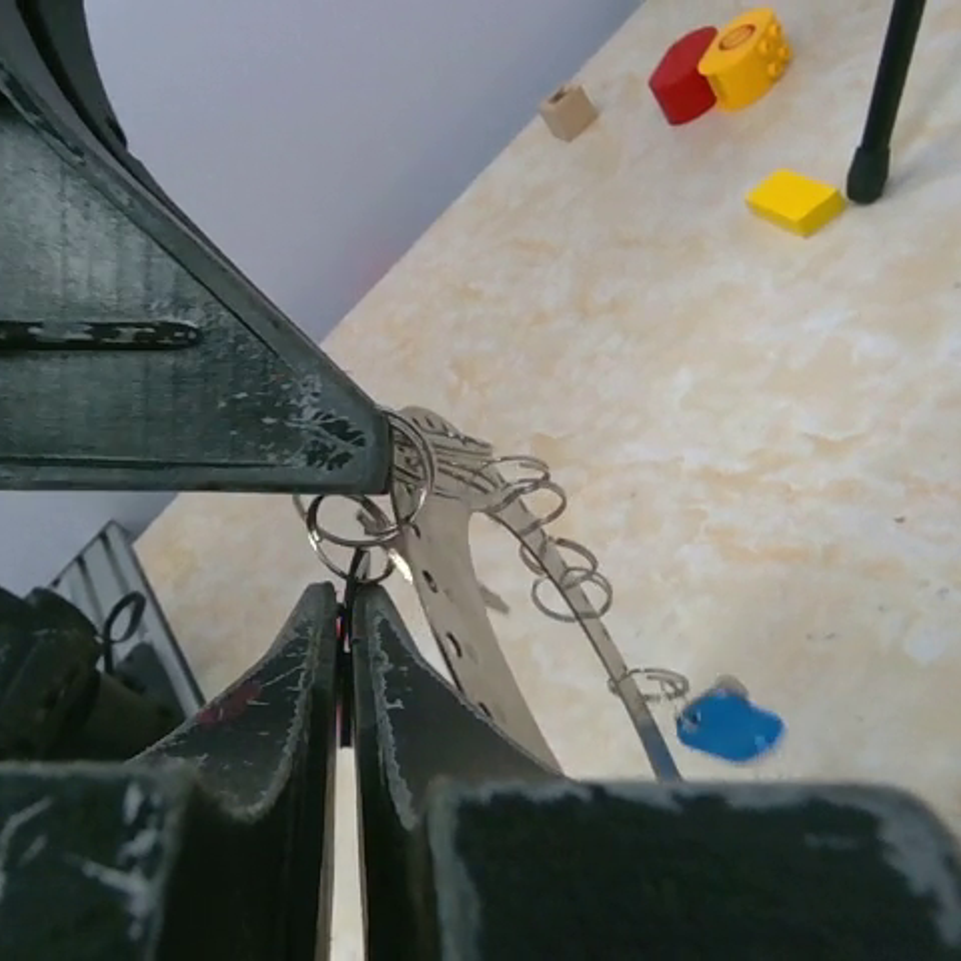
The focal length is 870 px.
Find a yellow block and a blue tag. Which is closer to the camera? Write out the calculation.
Yellow block: pixel (793, 201), depth ≈ 45.7 cm
Blue tag: pixel (729, 729), depth ≈ 31.4 cm
Compare the depths: 31.4 < 45.7
Closer: blue tag
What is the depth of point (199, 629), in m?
0.59
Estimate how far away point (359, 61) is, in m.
0.74
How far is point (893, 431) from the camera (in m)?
0.35
